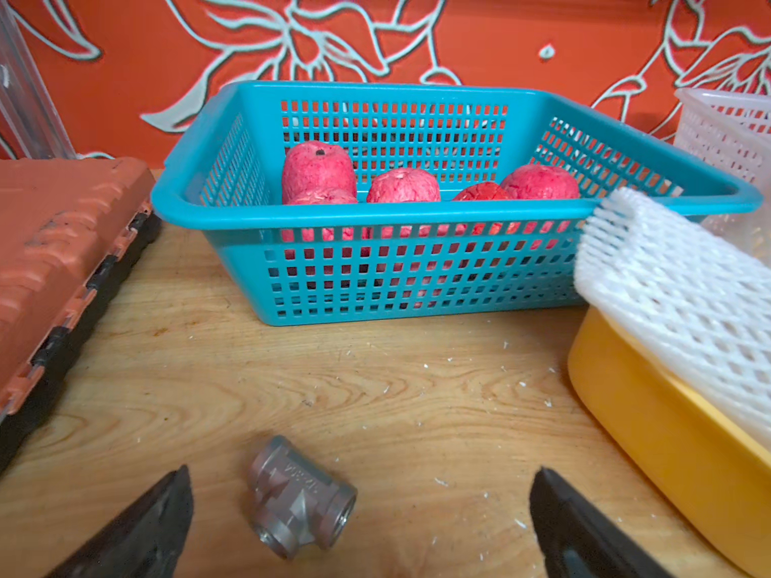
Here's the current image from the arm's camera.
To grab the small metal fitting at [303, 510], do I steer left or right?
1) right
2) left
2)
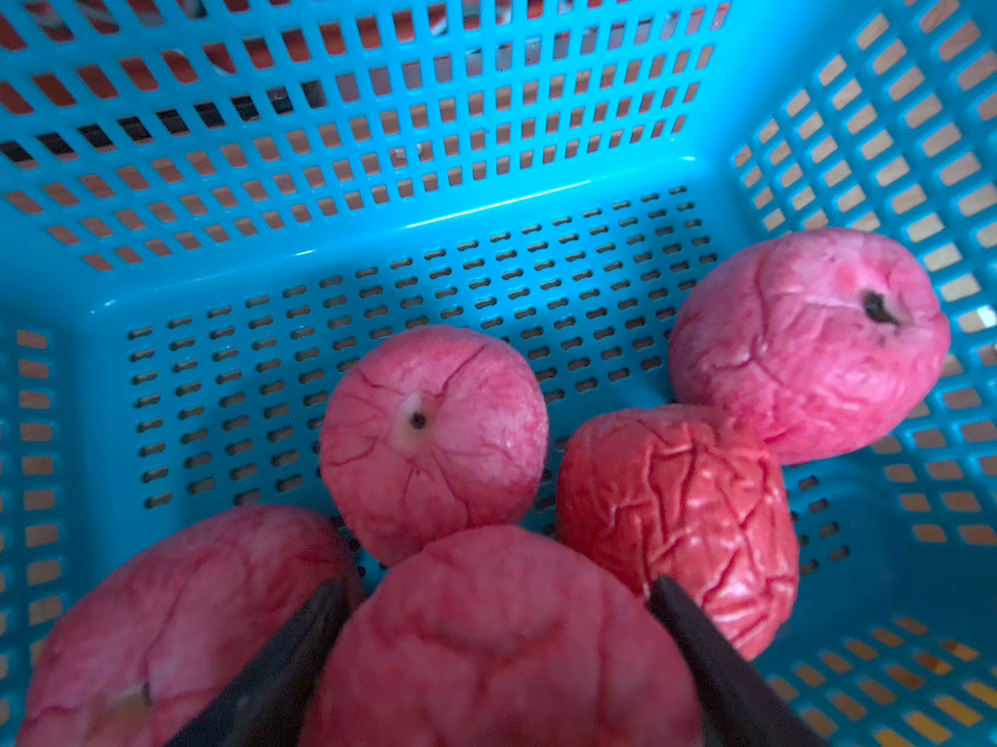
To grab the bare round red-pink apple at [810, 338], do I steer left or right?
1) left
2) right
2)
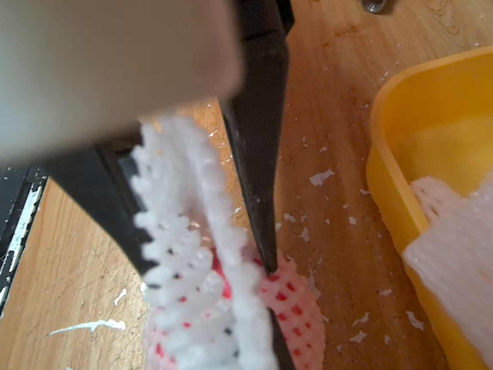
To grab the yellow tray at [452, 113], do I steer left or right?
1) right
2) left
1)
